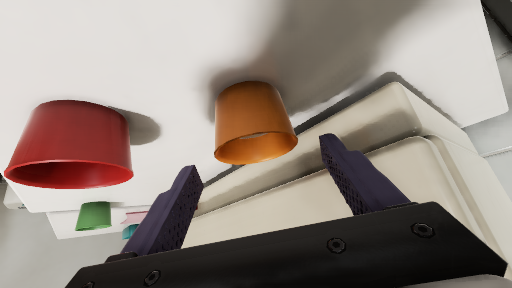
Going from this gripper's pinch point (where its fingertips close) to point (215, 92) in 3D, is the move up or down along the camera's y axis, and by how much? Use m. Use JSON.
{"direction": "up", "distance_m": 0.051}

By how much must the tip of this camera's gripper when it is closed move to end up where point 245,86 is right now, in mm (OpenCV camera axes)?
(-9, -53, -1)

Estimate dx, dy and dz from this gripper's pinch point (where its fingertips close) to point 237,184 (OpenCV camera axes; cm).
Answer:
(-2.7, 4.4, 14.8)

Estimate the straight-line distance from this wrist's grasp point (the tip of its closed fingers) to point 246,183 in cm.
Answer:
13.8

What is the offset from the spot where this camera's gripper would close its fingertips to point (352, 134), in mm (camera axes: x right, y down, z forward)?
(78, -21, 26)

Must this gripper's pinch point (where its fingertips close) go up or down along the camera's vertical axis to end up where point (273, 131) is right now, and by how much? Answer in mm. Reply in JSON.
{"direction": "up", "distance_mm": 21}

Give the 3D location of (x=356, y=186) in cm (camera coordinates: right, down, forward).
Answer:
(4.2, 1.8, 9.1)

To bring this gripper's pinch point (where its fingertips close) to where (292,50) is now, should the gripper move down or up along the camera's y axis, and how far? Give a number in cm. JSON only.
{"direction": "up", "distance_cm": 7.1}

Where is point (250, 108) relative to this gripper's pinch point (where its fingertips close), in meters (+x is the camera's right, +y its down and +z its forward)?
(-0.005, -0.036, -0.010)

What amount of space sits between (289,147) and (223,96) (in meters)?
0.066

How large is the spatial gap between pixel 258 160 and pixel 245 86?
68 millimetres

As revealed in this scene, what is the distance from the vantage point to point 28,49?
0.342 ft

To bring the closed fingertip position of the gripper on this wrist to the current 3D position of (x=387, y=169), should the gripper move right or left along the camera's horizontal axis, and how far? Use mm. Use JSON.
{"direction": "right", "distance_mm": 82}

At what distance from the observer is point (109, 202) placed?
41.9 cm

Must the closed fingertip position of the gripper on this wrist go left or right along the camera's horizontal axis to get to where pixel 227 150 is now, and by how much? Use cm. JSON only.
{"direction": "left", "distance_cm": 2.5}

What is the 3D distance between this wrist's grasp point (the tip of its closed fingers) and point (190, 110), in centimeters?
7.3

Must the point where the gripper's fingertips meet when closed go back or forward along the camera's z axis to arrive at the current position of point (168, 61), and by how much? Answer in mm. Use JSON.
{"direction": "back", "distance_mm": 26}

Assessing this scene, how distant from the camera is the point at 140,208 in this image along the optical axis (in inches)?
21.20

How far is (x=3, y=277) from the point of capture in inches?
52.03

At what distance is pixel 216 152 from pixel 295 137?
5.6 cm
